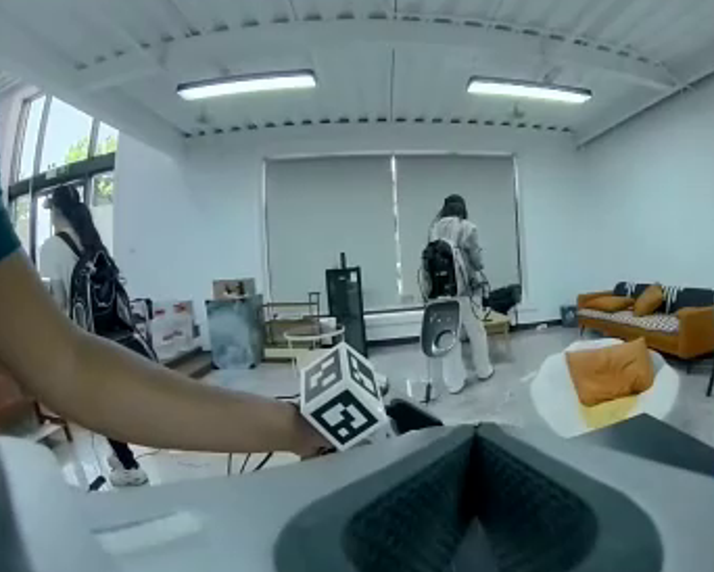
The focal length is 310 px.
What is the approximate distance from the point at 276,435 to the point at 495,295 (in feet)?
13.593

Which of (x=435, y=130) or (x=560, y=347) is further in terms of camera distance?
(x=435, y=130)

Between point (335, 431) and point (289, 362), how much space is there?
12.486 ft

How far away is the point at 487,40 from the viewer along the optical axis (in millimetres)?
1902

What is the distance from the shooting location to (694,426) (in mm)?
1065

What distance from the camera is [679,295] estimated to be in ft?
6.740

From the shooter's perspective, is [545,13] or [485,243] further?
[485,243]

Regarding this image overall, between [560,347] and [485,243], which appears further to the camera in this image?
[485,243]

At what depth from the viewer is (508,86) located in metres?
2.147

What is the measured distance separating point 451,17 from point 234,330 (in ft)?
12.435

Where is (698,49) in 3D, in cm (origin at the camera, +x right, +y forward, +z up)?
(273.2, 122.4, 215.8)

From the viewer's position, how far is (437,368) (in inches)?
100.89

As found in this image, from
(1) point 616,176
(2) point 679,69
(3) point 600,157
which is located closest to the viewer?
(2) point 679,69

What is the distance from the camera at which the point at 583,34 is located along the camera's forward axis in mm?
1648

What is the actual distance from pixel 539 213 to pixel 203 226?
4708mm

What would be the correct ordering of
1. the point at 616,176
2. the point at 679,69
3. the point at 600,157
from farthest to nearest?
the point at 600,157 → the point at 616,176 → the point at 679,69

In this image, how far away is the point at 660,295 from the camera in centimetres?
220.3

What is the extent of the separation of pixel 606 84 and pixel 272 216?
444.7cm

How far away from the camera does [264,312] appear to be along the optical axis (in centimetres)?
431.5

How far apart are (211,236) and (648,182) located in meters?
5.619

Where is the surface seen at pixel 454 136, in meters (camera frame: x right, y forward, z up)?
(1.224, 3.953, 2.072)

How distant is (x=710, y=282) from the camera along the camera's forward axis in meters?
1.712

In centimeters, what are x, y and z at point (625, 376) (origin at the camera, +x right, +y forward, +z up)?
(150.5, 136.5, -58.2)
